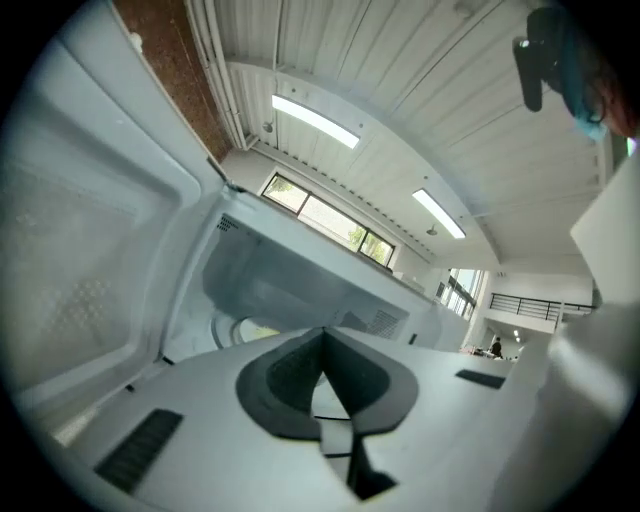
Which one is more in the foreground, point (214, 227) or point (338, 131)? point (214, 227)
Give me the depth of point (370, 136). 5.1 feet
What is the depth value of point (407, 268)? 11.0 feet
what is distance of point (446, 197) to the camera 5.8 feet
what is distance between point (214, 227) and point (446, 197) 8.8 feet
